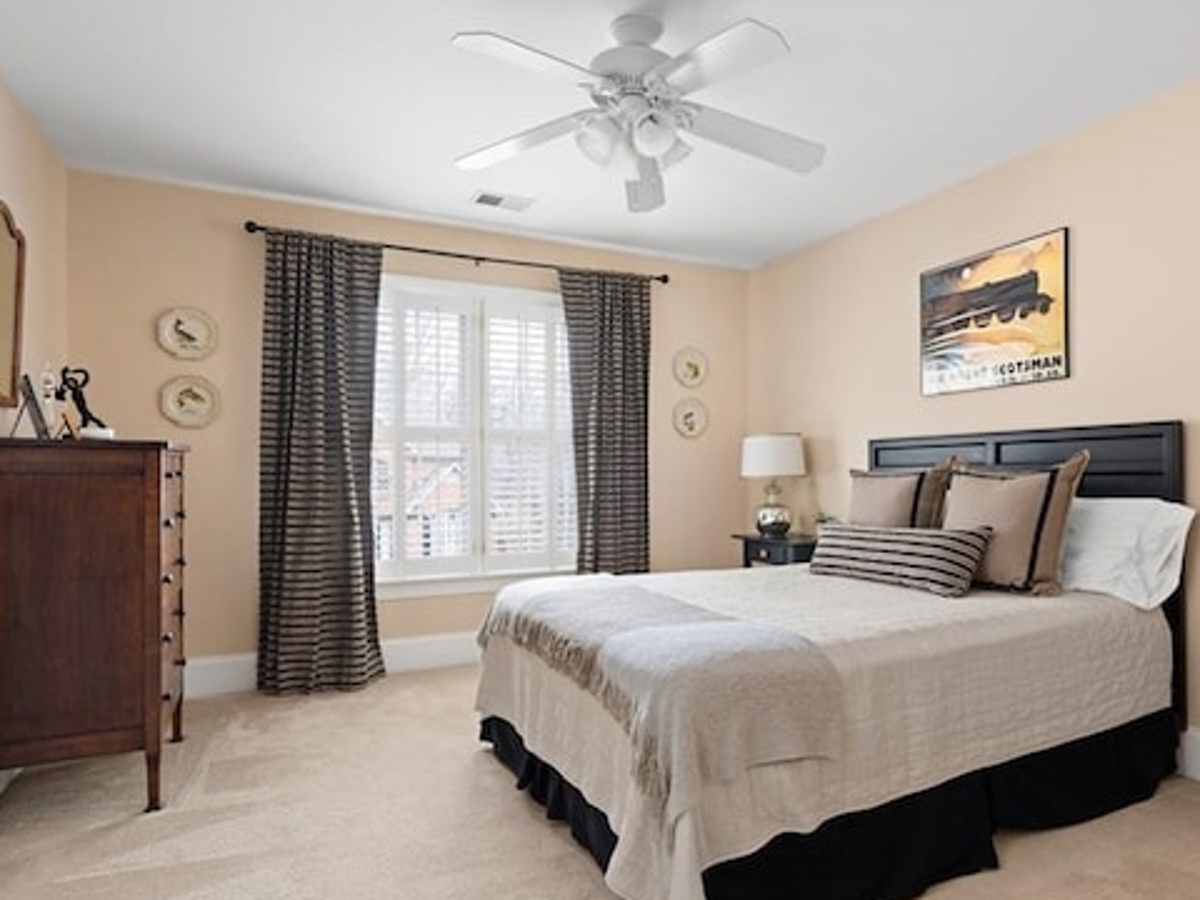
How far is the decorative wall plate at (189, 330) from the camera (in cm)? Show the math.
Edge pixels: (154, 334), (217, 334)
True span ≈ 31.6 cm
Apparent span = 217 - 154 = 63 px
Focal length ≈ 780 px
Depth = focal length · true span / apparent span = 780 · 31.6 / 63 = 391.2 cm
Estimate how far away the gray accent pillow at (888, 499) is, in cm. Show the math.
Edge pixels: (847, 499), (917, 498)
True span ≈ 31.2 cm
Apparent span = √((917 - 847)² + (499 - 498)²) = 70 px
Depth = focal length · true span / apparent span = 780 · 31.2 / 70 = 347.7 cm
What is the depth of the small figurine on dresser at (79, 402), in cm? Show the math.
Edge pixels: (66, 365), (96, 437)
True span ≈ 29.7 cm
Apparent span = √((96 - 66)² + (437 - 365)²) = 78 px
Depth = focal length · true span / apparent span = 780 · 29.7 / 78 = 297.0 cm
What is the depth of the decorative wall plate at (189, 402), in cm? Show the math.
Edge pixels: (158, 402), (220, 402)
True span ≈ 31.3 cm
Apparent span = 220 - 158 = 62 px
Depth = focal length · true span / apparent span = 780 · 31.3 / 62 = 393.8 cm
